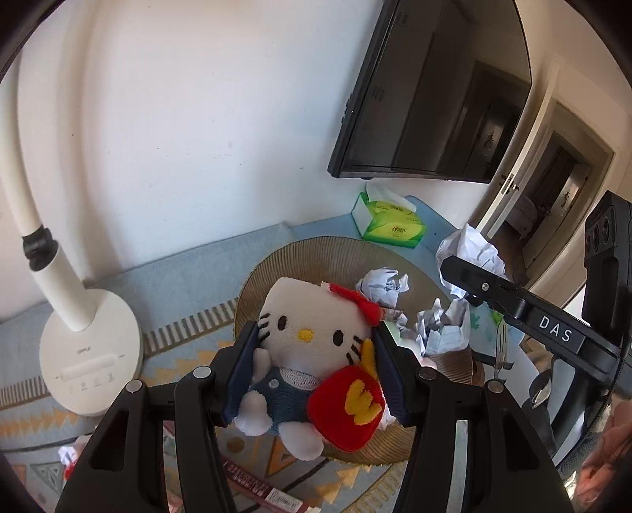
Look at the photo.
In this picture, how far from the camera is the fork located at column 501, row 347? Answer in m. Roughly is fine. Number only.
0.24
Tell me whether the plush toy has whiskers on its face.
Yes, it does.
Guess how far the wall-mounted TV located at column 430, row 99 is from the lens. Answer in m. Roughly is fine. Number only.
0.24
Along the viewing direction, how far away is pixel column 340, row 210? Answer in m. Roughly is fine. Number only.
0.50
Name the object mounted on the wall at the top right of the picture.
A black TV
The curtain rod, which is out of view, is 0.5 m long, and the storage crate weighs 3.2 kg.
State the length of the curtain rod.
The curtain rod is 0.5 m long.
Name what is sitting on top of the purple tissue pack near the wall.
The pack is green, not purple; a white tissue sticks out of it.
Give the depth of the green tissue pack located at column 391, row 225 relative to the camera. Answer in m. Roughly is fine. Number only.
0.45
